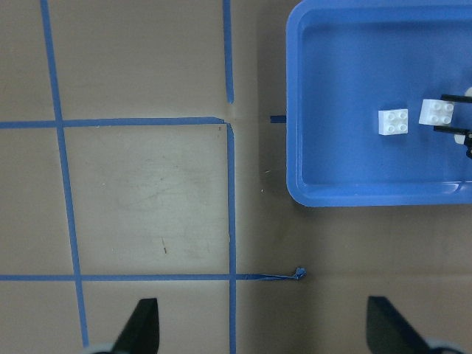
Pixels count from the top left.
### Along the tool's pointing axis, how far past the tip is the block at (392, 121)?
around 307 mm

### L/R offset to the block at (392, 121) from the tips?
right by 190 mm

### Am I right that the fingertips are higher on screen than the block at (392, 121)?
no

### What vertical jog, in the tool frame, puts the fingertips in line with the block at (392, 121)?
up by 99 mm

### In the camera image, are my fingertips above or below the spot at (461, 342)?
above

